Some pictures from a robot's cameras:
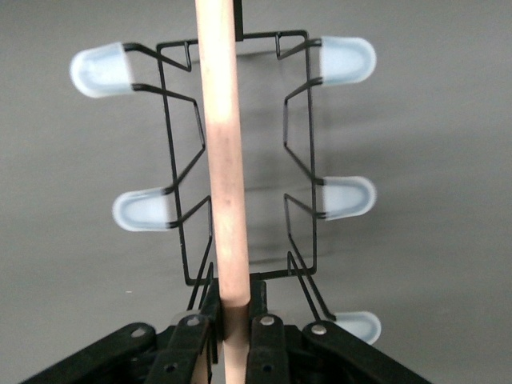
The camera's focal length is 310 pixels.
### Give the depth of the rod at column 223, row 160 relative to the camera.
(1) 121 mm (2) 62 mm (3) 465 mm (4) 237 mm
(1) 121 mm

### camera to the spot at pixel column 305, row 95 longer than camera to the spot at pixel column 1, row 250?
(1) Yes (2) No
(2) No

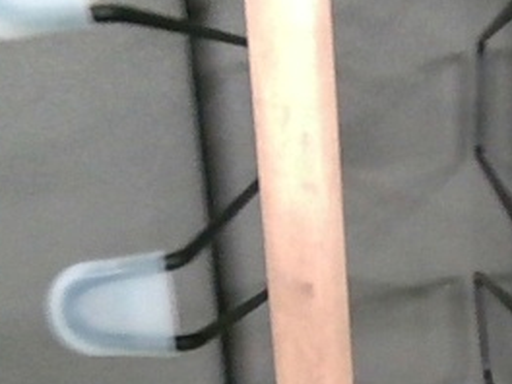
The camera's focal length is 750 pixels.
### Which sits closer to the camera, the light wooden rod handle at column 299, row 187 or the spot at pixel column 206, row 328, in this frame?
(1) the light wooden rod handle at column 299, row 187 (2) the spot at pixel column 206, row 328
(1) the light wooden rod handle at column 299, row 187

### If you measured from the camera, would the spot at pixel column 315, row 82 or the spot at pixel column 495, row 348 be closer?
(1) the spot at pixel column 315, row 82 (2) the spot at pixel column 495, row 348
(1) the spot at pixel column 315, row 82

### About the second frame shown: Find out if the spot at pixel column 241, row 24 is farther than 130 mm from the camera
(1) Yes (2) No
(1) Yes

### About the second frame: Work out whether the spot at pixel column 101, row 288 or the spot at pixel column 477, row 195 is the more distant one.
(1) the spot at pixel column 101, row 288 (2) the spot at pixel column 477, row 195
(2) the spot at pixel column 477, row 195

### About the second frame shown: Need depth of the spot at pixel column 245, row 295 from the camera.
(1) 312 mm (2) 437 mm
(1) 312 mm

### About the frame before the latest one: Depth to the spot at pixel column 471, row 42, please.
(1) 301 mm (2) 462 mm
(1) 301 mm

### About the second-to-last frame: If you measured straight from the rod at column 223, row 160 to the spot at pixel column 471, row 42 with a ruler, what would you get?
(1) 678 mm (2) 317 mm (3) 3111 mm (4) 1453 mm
(2) 317 mm

